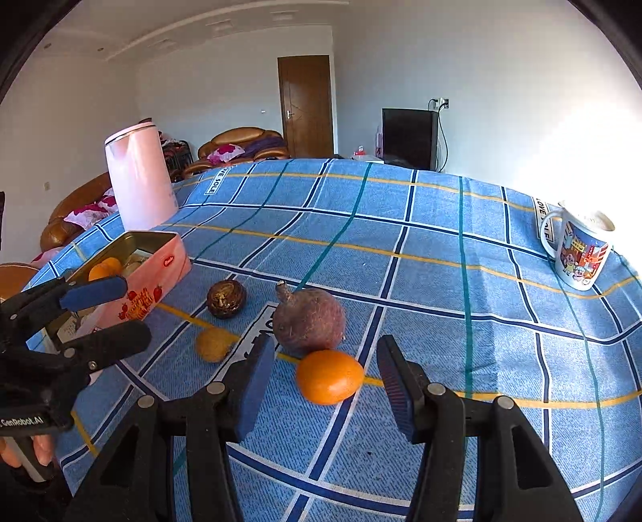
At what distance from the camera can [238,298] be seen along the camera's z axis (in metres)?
0.204

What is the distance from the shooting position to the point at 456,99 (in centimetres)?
107.6

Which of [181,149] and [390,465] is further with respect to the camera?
[181,149]

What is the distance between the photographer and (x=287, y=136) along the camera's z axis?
378.5 cm

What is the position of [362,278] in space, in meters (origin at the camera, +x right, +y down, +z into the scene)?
(0.037, 0.002, 0.239)

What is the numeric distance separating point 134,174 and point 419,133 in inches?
62.77

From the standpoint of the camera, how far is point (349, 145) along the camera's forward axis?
3419mm

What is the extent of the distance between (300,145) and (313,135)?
0.970 feet

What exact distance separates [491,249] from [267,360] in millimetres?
307

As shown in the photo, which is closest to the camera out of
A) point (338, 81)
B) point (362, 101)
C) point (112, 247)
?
point (112, 247)

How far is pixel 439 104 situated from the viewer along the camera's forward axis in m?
1.206

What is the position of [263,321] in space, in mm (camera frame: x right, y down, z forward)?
(-51, 37, 201)

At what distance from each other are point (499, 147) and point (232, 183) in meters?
1.290

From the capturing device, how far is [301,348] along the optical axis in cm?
14.8

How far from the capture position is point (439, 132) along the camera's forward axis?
1.314 metres

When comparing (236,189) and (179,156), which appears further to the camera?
(179,156)

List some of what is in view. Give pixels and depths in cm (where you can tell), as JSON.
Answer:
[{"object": "orange", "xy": [330, 376], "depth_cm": 13.0}, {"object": "counter", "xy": [441, 249], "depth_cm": 27.2}, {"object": "pink kettle", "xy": [139, 177], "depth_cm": 34.2}, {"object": "dull purple-brown round fruit", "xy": [309, 319], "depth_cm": 14.8}, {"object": "checked cloth", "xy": [502, 305], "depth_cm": 18.9}, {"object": "picture mug", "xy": [580, 251]}]

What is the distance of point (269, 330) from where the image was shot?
192mm
